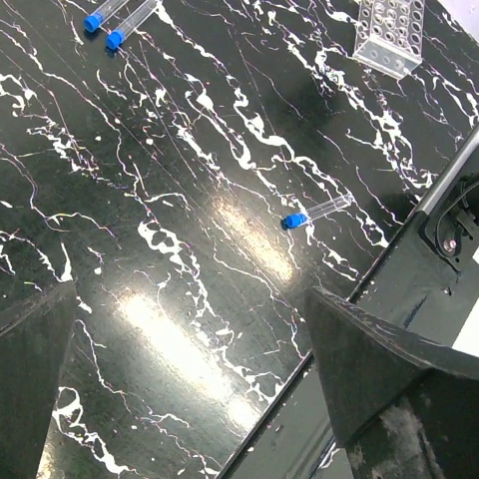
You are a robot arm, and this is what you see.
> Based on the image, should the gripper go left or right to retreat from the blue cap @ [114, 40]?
Right
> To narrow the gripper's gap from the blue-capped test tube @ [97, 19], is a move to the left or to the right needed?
Left
